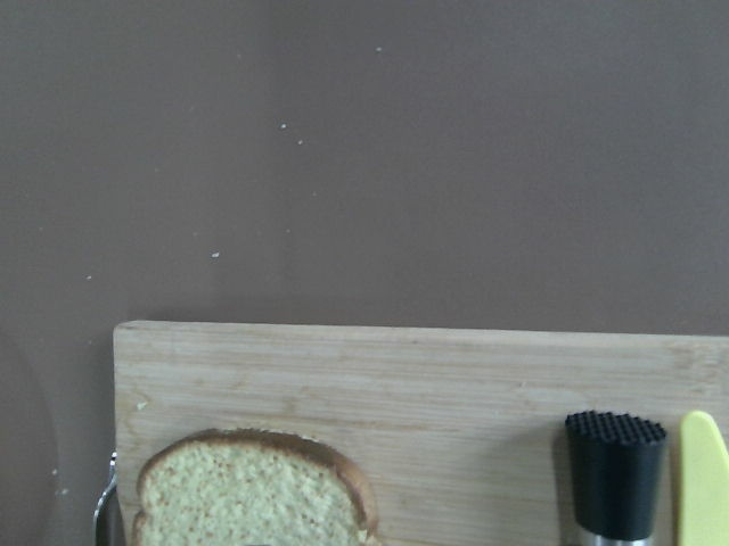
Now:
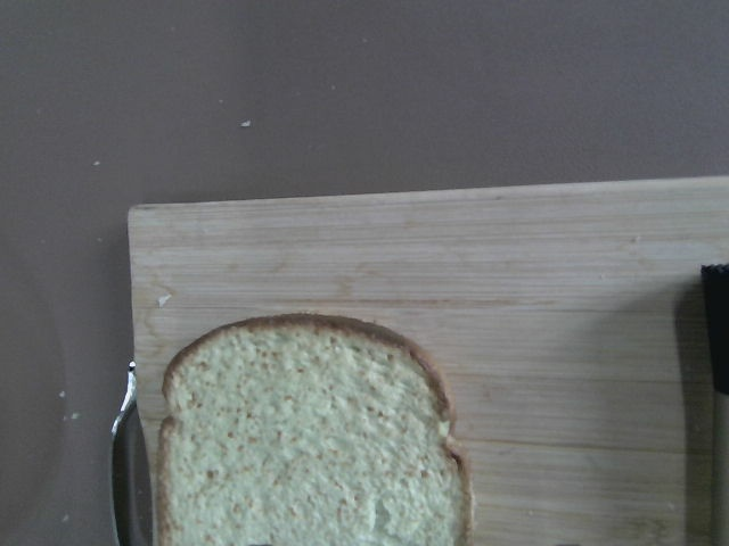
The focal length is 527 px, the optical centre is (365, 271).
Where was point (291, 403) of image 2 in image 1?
[241, 507]
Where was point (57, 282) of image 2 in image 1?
[52, 376]
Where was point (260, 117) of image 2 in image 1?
[227, 250]
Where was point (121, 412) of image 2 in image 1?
[103, 495]
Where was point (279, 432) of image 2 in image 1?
[231, 530]
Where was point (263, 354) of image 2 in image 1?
[219, 465]
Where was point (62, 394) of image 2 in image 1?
[54, 471]
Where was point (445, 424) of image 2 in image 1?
[364, 533]
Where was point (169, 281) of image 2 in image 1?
[146, 390]
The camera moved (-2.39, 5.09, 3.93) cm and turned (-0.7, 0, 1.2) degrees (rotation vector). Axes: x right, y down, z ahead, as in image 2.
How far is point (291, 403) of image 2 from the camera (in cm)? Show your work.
Match in image 1: (241, 507)
Lens distortion: small
With the camera's turn undone = (241, 507) rotated by (0.7, 0, -1.2) degrees = (247, 502)
Parallax in y = 502 - 403 = 99 px
Pixels from centre = 502 - 271 = 231 px
Depth = (focal length * move down - pixels from centre * move ahead) / parallax = (527 * 5.09 - 231 * 3.93) / 99 = (2682.43 - 907.83) / 99 = 1774.6 / 99 = 17.9 cm
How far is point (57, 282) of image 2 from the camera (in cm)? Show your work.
Match in image 1: (52, 376)
Lens distortion: small
With the camera's turn undone = (52, 376) rotated by (0.7, 0, -1.2) degrees = (55, 376)
Parallax in y = 376 - 282 = 94 px
Pixels from centre = 376 - 271 = 105 px
Depth = (focal length * move down - pixels from centre * move ahead) / parallax = (527 * 5.09 - 105 * 3.93) / 94 = (2682.43 - 412.65) / 94 = 2269.78 / 94 = 24.1 cm
